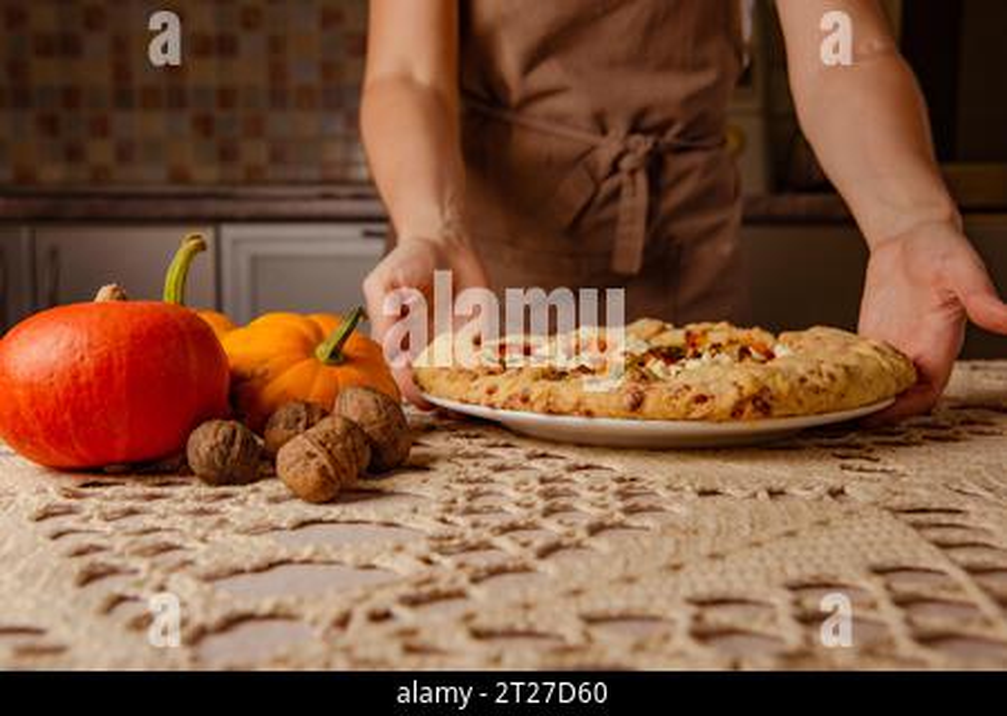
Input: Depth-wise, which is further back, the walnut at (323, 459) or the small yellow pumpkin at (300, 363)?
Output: the small yellow pumpkin
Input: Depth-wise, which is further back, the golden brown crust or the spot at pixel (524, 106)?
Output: the spot at pixel (524, 106)
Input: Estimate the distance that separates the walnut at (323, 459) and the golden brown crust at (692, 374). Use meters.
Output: about 0.213 m
